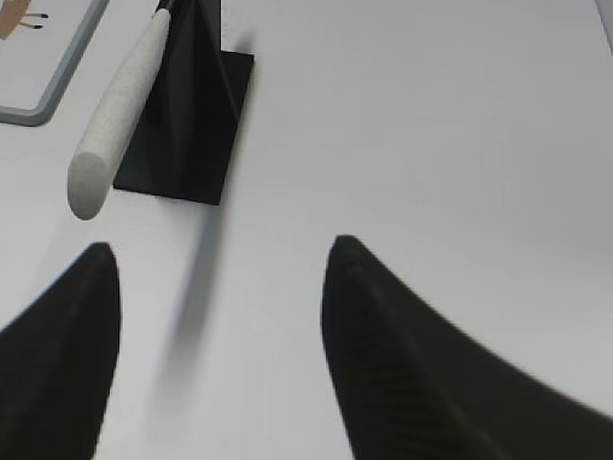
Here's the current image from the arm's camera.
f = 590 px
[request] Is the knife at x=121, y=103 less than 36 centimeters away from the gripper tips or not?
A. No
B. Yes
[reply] B
